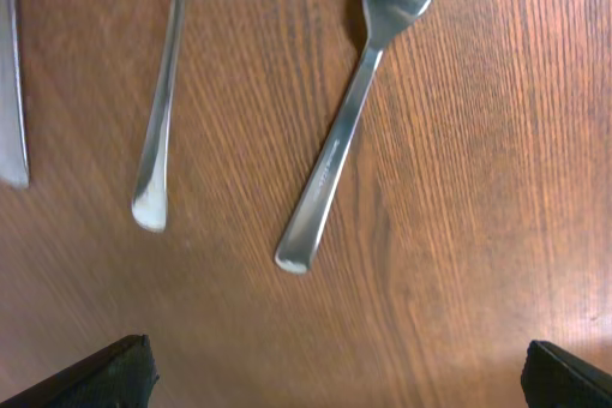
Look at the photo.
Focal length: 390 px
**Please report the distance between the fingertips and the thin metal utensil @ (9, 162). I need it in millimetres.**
204 millimetres

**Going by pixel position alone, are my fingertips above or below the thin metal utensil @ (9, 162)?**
below

